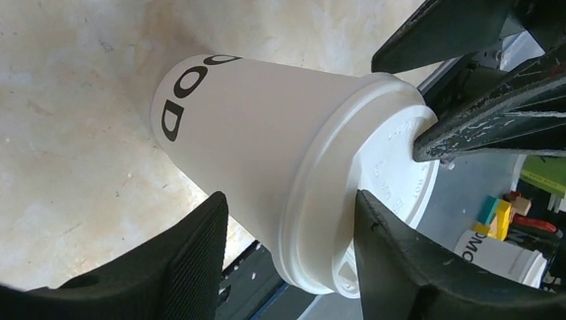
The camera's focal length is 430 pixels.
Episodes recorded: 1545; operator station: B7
Can you tell if the spot at 369,49 is closer to the camera than the cup at pixel 249,131? Answer: nope
Does the spot at 440,6 fall at a range of less than 7.6 centimeters from the camera? Answer: nope
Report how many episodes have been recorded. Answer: 1545 episodes
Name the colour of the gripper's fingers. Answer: The gripper's fingers are black.
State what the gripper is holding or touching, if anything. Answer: A white cup with a lid
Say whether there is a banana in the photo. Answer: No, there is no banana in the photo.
